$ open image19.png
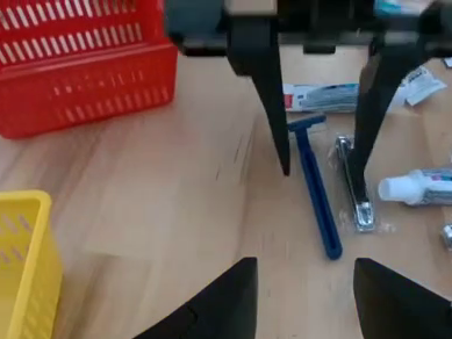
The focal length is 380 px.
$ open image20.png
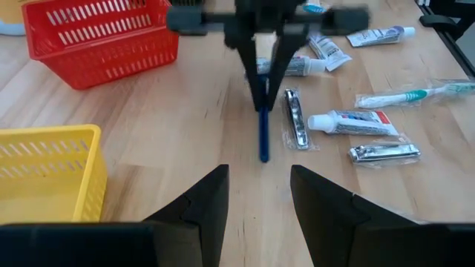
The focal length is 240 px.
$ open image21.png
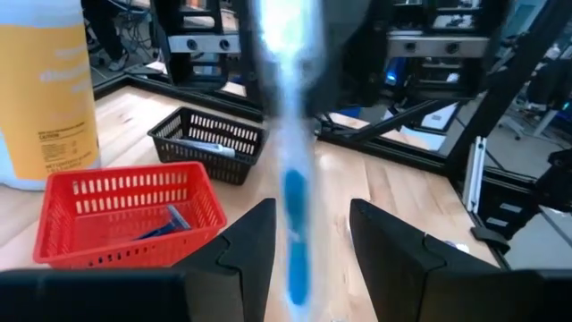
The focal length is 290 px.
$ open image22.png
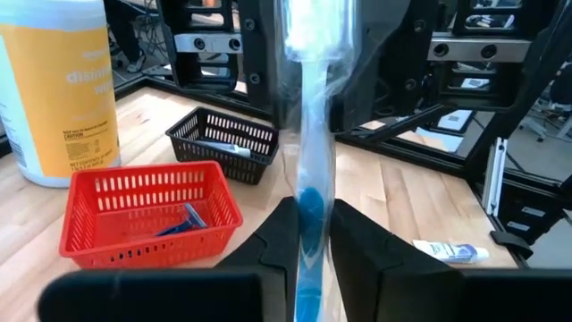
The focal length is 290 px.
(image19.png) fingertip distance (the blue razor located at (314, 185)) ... 15.8 cm
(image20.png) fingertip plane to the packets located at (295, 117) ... 15.9 cm
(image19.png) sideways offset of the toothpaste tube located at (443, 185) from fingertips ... 10.2 cm to the right
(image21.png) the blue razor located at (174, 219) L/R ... left
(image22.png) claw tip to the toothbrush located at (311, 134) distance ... 3.2 cm
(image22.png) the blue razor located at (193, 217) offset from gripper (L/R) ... 12.1 cm to the left
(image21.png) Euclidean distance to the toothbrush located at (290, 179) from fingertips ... 1.8 cm
